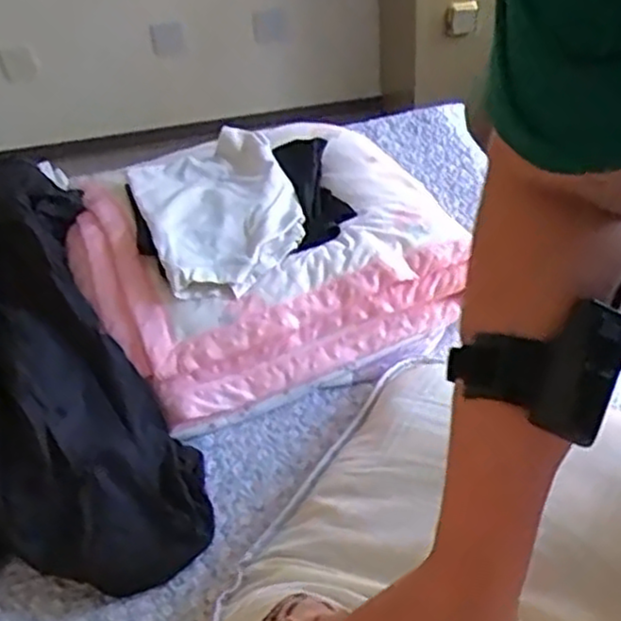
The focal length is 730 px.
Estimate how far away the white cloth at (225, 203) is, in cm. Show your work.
Edge pixels: (182, 155), (243, 293)
True span ≈ 20.3 cm
Apparent span = √((243 - 182)² + (293 - 155)²) = 151 px
Distance from the camera = focal length · true span / apparent span = 730 · 20.3 / 151 = 98.1 cm
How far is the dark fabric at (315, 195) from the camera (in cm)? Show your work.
Edge pixels: (300, 139), (323, 244)
True span ≈ 14.6 cm
Apparent span = √((323 - 300)² + (244 - 139)²) = 107 px
Distance from the camera = focal length · true span / apparent span = 730 · 14.6 / 107 = 99.6 cm
